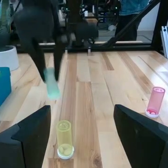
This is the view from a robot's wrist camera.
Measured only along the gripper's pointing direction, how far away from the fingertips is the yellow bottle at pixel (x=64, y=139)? 0.088m.
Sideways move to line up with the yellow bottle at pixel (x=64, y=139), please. 0.020m to the left.
